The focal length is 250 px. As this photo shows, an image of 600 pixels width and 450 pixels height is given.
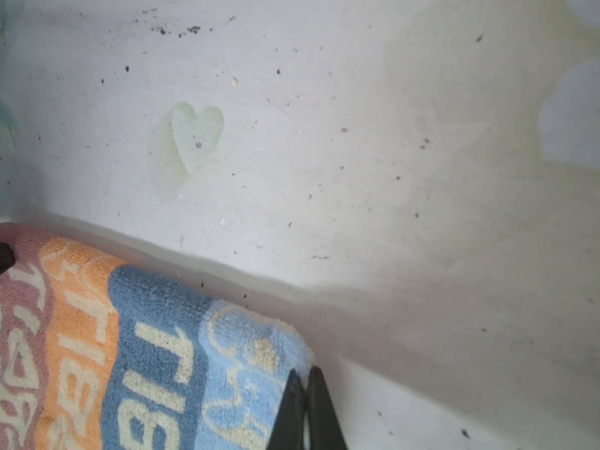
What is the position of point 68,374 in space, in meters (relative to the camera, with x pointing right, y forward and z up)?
(-0.149, 0.161, -0.090)

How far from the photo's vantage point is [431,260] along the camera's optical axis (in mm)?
93

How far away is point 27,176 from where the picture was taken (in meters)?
0.188

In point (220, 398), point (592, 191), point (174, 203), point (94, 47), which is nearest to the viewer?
point (592, 191)

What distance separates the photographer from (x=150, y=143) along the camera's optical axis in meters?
0.144

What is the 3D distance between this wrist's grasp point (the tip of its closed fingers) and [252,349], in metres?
0.024

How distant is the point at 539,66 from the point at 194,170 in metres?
0.143

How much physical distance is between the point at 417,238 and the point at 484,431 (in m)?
0.069

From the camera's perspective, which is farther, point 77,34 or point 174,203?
point 77,34

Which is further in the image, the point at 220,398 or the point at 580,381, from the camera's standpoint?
the point at 220,398

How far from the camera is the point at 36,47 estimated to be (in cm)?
18.0

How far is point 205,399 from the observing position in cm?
12.1

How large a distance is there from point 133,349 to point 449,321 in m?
0.158

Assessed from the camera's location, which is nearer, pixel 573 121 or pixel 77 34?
pixel 573 121

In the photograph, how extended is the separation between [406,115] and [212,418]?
15.3 centimetres

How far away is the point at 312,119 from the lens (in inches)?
4.31

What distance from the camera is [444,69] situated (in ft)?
0.300

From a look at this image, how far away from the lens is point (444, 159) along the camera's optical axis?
9.1cm

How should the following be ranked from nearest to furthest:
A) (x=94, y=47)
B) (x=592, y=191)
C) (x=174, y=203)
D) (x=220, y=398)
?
(x=592, y=191) < (x=220, y=398) < (x=174, y=203) < (x=94, y=47)

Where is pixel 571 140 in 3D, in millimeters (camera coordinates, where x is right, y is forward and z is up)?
(85, 78, 25)

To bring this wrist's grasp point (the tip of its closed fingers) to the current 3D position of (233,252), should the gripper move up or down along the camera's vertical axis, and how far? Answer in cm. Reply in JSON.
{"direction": "up", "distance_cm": 4.2}

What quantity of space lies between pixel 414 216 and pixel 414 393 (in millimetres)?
64

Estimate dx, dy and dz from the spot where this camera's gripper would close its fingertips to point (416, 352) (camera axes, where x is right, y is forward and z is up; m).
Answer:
(0.044, 0.003, 0.009)

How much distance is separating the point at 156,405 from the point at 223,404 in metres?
0.045

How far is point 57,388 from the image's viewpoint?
0.166m

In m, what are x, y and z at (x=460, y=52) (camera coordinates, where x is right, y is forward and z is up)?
(0.056, 0.090, 0.056)

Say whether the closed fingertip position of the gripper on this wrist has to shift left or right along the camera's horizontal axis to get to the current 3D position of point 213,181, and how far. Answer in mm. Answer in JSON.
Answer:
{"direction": "left", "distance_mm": 44}
